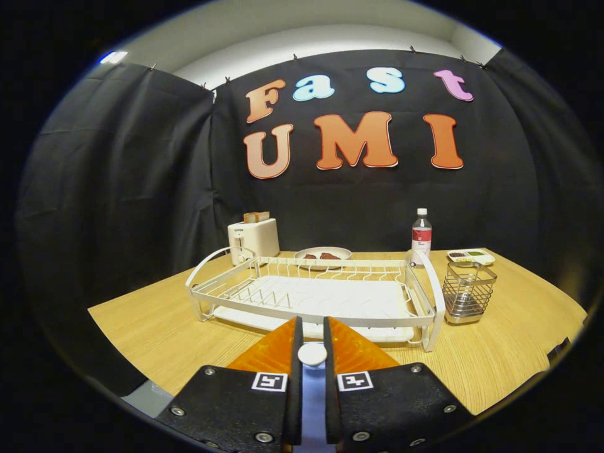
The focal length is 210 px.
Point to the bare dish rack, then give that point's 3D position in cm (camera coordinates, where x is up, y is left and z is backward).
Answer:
(314,296), at (-17.1, -2.7, -41.8)

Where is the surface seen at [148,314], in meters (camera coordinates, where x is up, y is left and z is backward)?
(-0.215, 0.343, -0.318)

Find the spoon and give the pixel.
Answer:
[312,355]

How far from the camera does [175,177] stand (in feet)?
2.83

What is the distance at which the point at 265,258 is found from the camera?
1.718 ft

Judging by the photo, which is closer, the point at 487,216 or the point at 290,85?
the point at 487,216

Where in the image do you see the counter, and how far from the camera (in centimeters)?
[166, 327], 27.9 centimeters

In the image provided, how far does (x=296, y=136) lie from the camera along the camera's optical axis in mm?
873

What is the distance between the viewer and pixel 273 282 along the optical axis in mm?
514

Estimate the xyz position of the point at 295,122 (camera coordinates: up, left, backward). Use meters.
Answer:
(0.568, 0.036, -0.864)

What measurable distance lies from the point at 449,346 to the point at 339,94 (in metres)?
1.08

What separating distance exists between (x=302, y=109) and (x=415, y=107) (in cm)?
53.0

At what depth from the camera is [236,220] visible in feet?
3.41

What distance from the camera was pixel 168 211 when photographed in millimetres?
835

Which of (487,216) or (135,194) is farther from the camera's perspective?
(135,194)

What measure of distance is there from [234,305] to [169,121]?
3.661 feet

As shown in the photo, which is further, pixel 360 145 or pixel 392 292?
pixel 360 145

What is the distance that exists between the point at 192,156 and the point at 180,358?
106.8 cm

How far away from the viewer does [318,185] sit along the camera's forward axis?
2.865ft

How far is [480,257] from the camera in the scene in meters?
0.47
